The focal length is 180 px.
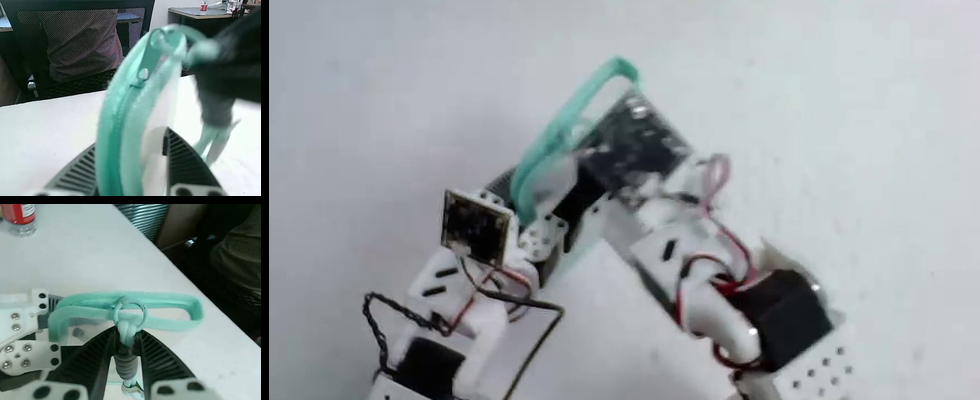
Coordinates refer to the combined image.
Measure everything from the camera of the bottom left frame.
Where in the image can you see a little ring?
[128, 310]

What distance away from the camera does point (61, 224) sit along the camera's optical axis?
498 mm

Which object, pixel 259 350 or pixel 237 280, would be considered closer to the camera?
pixel 259 350

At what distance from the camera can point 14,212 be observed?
0.392 m

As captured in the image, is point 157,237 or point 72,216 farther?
point 157,237

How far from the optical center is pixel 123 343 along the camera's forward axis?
13.2 centimetres

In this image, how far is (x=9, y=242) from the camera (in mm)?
418

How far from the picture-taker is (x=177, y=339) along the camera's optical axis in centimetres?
40.1

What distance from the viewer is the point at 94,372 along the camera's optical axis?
0.299 ft

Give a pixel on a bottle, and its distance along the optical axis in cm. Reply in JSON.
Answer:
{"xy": [18, 218], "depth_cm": 40.5}

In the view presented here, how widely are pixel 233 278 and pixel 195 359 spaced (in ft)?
1.439

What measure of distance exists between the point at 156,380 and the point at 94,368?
0.102 feet

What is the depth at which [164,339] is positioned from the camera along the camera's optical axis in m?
0.391

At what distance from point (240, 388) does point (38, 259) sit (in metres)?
0.511

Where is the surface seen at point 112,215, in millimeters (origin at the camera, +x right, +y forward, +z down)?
(-49, 590, -266)

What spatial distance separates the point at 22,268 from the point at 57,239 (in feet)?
0.399

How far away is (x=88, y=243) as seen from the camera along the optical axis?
1.603 feet

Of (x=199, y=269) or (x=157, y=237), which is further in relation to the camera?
(x=157, y=237)

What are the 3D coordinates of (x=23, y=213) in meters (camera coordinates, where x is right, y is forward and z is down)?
(-0.227, 0.399, -0.185)
